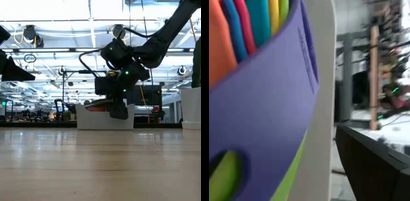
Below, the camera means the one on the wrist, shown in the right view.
<question>Tell me the distance from the camera to the spot at (317, 160).
[1] 0.17 meters [2] 0.09 meters</question>
<answer>[1]</answer>
<question>Which is nearer in depth, the spot at (408, 10) or the spot at (398, 47)?
[1] the spot at (398, 47) [2] the spot at (408, 10)</question>
<answer>[1]</answer>
<question>Let me know the depth of the spot at (232, 21).
[1] 0.23 meters [2] 0.12 meters [3] 0.03 meters [4] 0.06 meters</question>
<answer>[4]</answer>
<question>camera distance: the spot at (336, 188) less than the spot at (396, 65)?
[1] Yes [2] No</question>
<answer>[2]</answer>
<question>From the camera, how far is the spot at (342, 55)?
[1] 9.25 meters [2] 2.21 meters [3] 18.95 meters [4] 4.52 meters</question>
<answer>[2]</answer>
<question>Can you measure the spot at (232, 21) to the spot at (408, 10)?
[1] 5.84 meters [2] 3.31 meters</question>
<answer>[2]</answer>
<question>Tell me the distance between the spot at (398, 47) and the spot at (396, 65).
[1] 0.81 meters [2] 0.23 meters [3] 1.52 meters [4] 0.43 meters</question>
<answer>[2]</answer>
<question>How long would a straight line from the spot at (342, 55) to the spot at (317, 160) be?
[1] 1.44 meters [2] 0.97 meters [3] 2.16 meters</question>
<answer>[3]</answer>
